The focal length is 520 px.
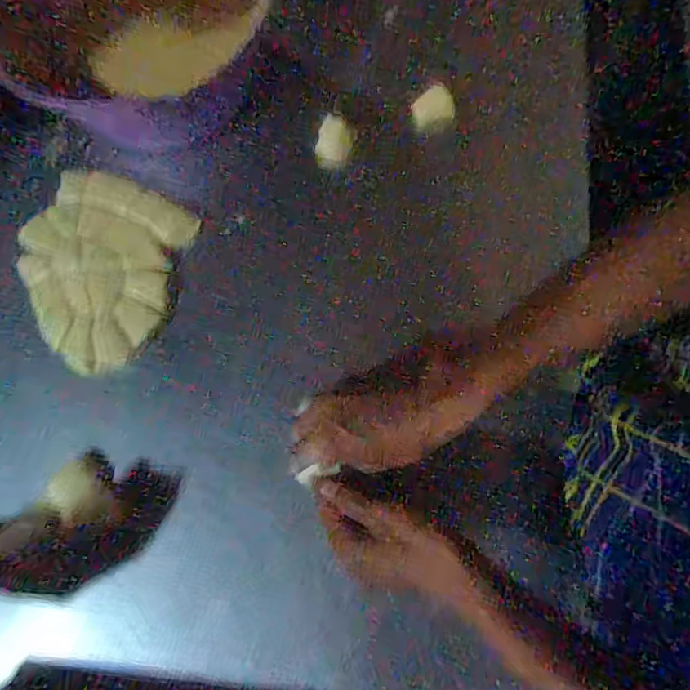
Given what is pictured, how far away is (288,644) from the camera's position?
1.456 ft

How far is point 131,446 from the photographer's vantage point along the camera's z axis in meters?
0.50

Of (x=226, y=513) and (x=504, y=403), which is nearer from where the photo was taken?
(x=504, y=403)

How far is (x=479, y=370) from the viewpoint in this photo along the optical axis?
1.261 ft

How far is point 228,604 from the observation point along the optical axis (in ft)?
1.51

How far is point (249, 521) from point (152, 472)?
10.3cm

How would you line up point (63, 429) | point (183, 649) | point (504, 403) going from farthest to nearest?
1. point (63, 429)
2. point (183, 649)
3. point (504, 403)

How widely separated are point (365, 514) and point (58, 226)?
0.42m

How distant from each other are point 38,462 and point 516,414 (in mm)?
428

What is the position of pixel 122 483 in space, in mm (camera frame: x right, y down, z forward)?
(-207, 128, 489)

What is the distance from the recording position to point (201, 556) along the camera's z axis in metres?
0.47

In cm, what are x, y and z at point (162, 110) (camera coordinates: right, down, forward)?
(-17.9, -22.9, 50.8)

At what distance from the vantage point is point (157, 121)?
0.51 meters

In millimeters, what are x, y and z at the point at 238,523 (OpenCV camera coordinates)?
(-98, 165, 487)

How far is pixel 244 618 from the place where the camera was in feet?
1.49

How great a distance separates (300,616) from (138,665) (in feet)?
0.45

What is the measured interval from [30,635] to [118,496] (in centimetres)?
12.9

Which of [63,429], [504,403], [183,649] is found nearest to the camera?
[504,403]

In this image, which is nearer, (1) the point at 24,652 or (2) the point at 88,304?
(1) the point at 24,652

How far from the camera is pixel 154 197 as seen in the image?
543 millimetres

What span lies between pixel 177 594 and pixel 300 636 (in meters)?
0.11

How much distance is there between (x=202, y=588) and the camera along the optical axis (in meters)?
0.46
